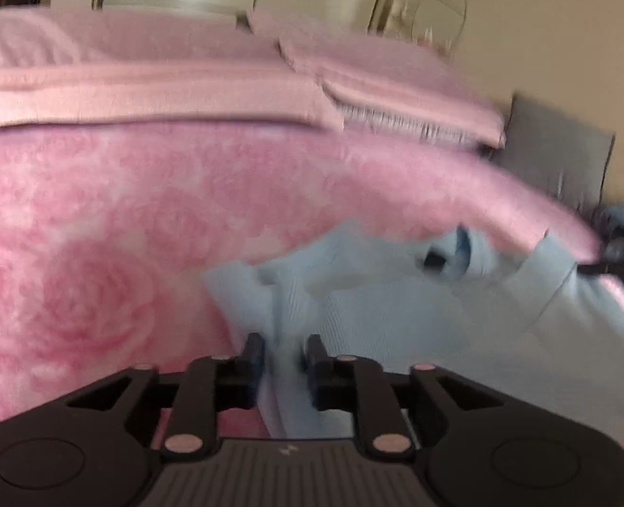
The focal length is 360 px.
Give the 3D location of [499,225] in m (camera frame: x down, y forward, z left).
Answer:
(-0.050, 0.565, -0.329)

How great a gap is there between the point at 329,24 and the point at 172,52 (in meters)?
0.485

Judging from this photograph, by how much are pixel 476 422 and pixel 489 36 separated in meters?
1.937

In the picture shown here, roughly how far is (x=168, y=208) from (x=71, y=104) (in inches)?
10.28

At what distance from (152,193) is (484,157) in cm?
99.2

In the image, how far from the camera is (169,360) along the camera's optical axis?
7.09 inches

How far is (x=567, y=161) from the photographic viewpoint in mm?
865

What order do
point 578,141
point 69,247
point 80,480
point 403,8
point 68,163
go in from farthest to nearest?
point 403,8
point 578,141
point 68,163
point 69,247
point 80,480

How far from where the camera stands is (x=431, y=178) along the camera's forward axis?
644 millimetres

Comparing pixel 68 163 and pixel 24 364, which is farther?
pixel 68 163

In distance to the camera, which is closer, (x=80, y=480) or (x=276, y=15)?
(x=80, y=480)

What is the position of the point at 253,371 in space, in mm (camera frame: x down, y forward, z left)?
(35, 101, 17)

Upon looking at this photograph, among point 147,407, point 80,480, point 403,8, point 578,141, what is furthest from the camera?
point 403,8

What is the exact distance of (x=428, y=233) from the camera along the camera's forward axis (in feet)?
1.456

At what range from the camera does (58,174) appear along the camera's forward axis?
0.313 metres

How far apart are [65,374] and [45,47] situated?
0.473 metres

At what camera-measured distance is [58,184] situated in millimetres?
298

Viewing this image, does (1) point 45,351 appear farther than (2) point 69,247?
No

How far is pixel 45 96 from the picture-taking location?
347 millimetres

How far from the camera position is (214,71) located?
48.2 centimetres

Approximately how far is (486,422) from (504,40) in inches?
74.26

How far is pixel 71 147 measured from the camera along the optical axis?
14.55 inches

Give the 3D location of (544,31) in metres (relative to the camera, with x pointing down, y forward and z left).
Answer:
(-1.007, 1.139, -1.081)
